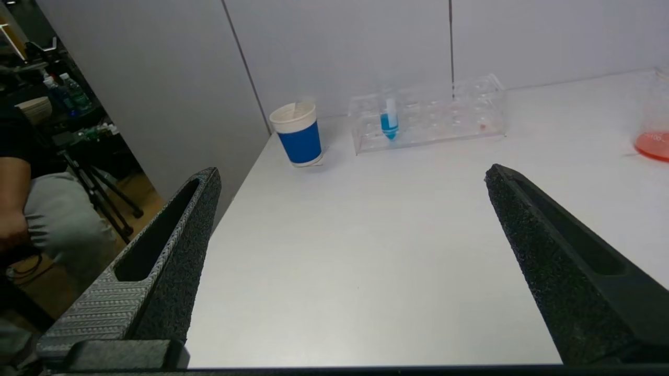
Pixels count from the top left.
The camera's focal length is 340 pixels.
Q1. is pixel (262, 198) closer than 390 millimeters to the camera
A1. No.

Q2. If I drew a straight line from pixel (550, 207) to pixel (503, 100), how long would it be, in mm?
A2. Approximately 541 millimeters.

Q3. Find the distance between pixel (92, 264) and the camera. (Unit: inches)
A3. Approximately 47 inches.

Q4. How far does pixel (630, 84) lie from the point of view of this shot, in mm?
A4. Approximately 552 millimeters.

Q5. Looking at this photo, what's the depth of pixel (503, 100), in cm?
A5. Approximately 56 centimeters.

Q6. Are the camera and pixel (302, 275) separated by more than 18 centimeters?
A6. Yes.

